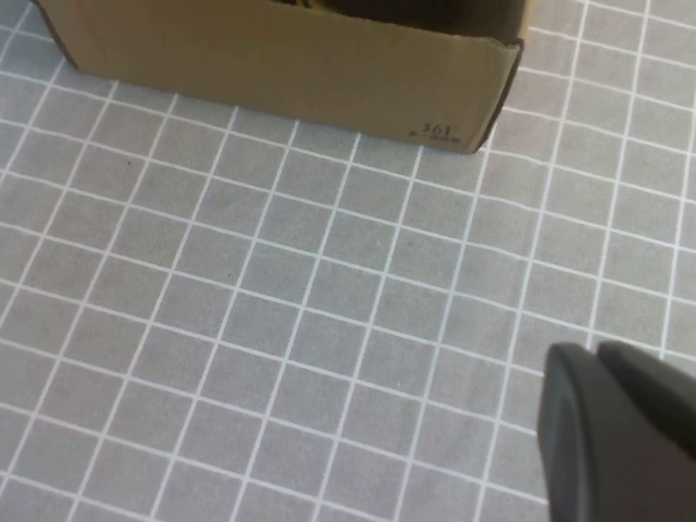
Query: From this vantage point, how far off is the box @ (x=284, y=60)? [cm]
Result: The box @ (x=284, y=60) lies at roughly 43.2 centimetres from the camera.
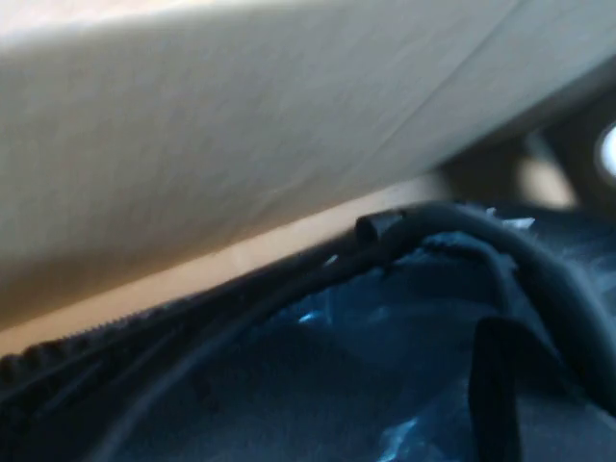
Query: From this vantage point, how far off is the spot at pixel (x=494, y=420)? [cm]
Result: The spot at pixel (x=494, y=420) lies at roughly 9.9 centimetres from the camera.
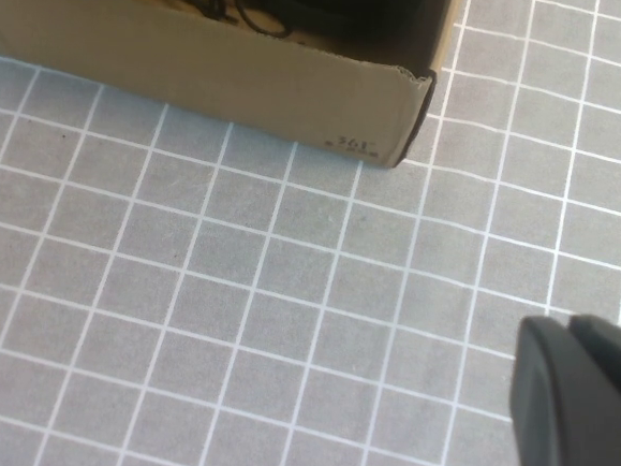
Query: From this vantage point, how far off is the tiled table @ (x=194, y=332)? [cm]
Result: The tiled table @ (x=194, y=332) lies at roughly 41.9 centimetres from the camera.
